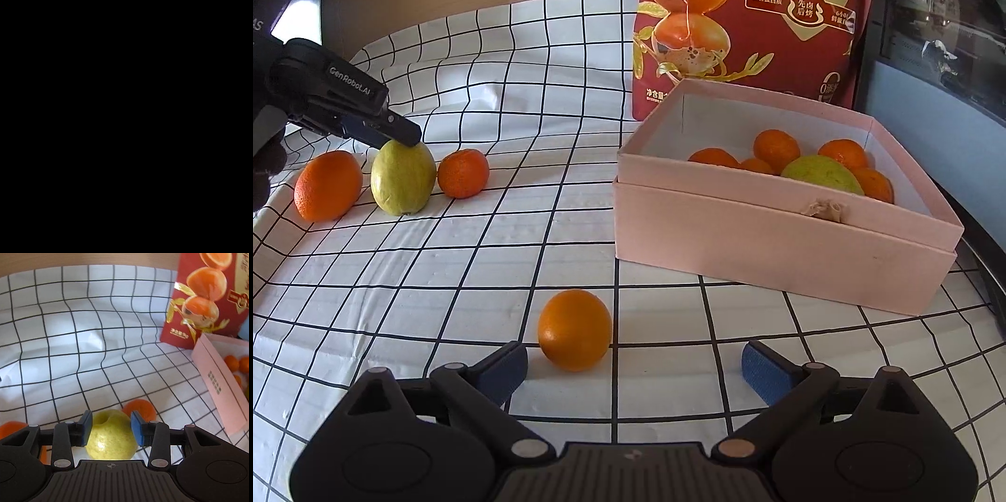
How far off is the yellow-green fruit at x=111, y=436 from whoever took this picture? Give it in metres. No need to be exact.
0.14 m
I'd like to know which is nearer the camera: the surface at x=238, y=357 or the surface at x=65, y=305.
The surface at x=65, y=305
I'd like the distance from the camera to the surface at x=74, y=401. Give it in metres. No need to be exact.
0.24 m
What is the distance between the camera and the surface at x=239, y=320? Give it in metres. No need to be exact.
0.33 m
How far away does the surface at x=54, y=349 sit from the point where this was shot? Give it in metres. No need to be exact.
0.24 m
